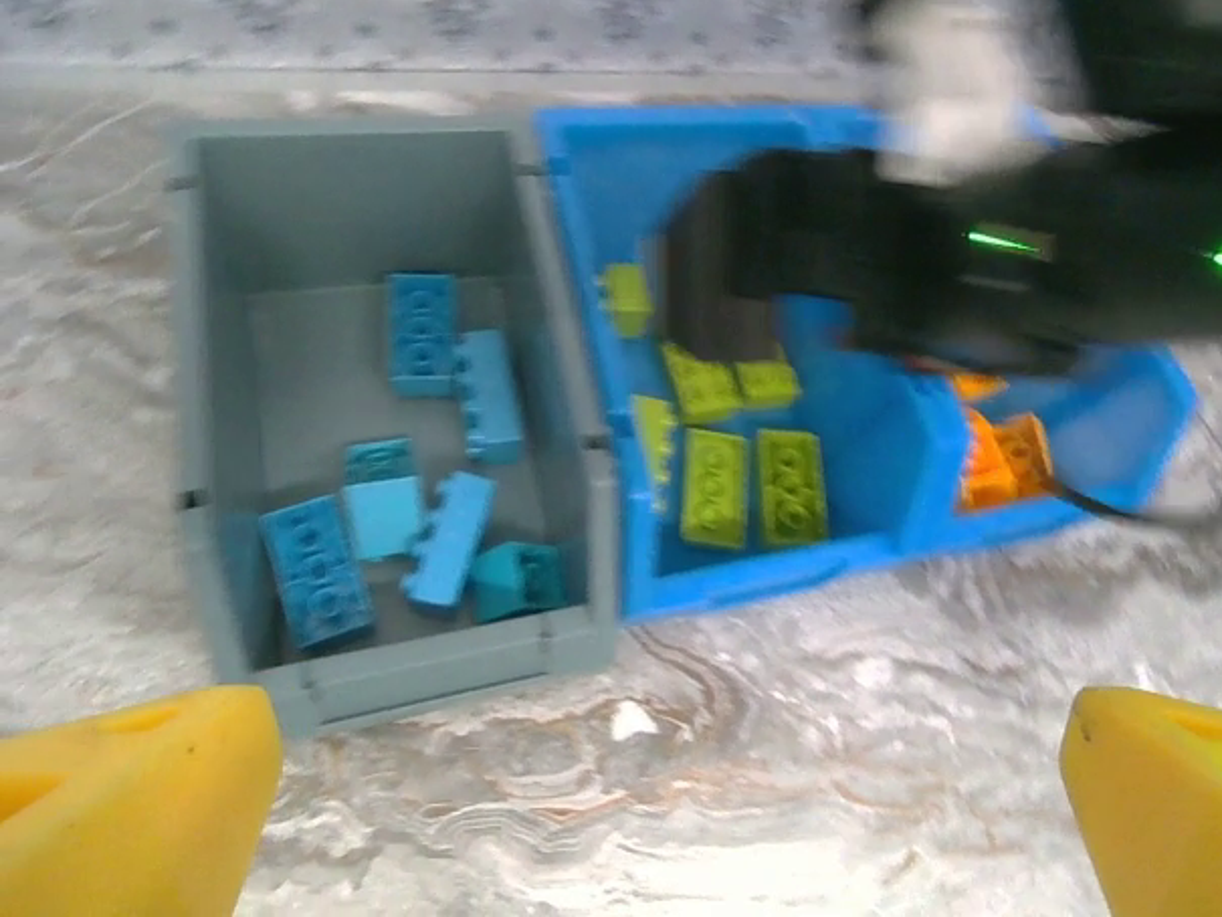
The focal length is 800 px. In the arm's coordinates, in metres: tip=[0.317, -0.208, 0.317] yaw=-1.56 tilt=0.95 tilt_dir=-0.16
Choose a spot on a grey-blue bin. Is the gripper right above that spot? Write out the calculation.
Grey-blue bin: at (344, 190)
Where the gripper would land: (507, 817)
Error right in the picture ≈ -0.106 m
Error up in the picture ≈ 0.263 m
Picture right, in the arm's axes = (cos(yaw), sin(yaw)) = (cos(-1.56), sin(-1.56)) = (0.011, -1.000)
Picture up, in the arm's axes = (-sin(yaw), cos(yaw)) = (1.000, 0.011)
Move = error right × picture right + error up × picture up = -0.106 × (0.011, -1.000) + 0.263 × (1.000, 0.011) = (0.262, 0.109) m
Target = tip + move = (0.317, -0.208) + (0.262, 0.109) = (0.579, -0.099) m
Length of the move = √(0.262² + 0.109²) = 0.284 m
Lined up (within 0.02 m)? 0.284 ≥ 0.02, so no
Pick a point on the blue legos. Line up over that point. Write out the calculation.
Blue legos: at (423, 332)
Where the gripper would land: (507, 817)
Error right in the picture ≈ -0.067 m
Error up in the picture ≈ 0.232 m
Picture right, in the arm's axes = (cos(yaw), sin(yaw)) = (cos(-1.56), sin(-1.56)) = (0.011, -1.000)
Picture up, in the arm's axes = (-sin(yaw), cos(yaw)) = (1.000, 0.011)
Move = error right × picture right + error up × picture up = -0.067 × (0.011, -1.000) + 0.232 × (1.000, 0.011) = (0.231, 0.070) m
Target = tip + move = (0.317, -0.208) + (0.231, 0.070) = (0.548, -0.138) m
Length of the move = √(0.231² + 0.070²) = 0.241 m
Lined up before the move (within 0.02 m)? 0.241 ≥ 0.02, so no
